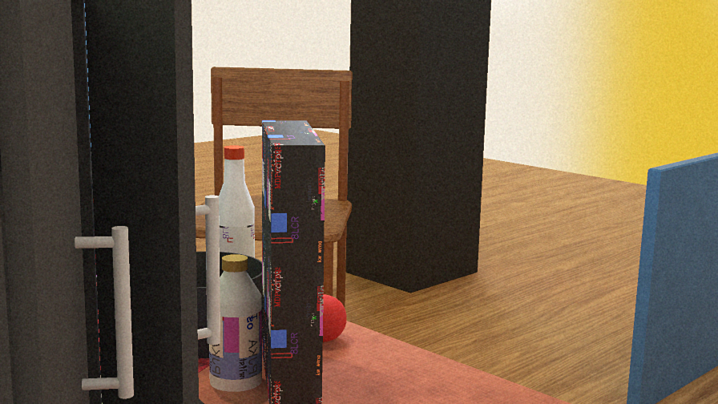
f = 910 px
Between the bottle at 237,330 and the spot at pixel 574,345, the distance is 2.03 metres.
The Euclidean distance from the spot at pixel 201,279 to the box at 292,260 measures 0.38 metres.
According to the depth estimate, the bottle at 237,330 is 1.05 metres from the camera.
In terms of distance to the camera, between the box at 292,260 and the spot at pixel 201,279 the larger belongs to the spot at pixel 201,279.
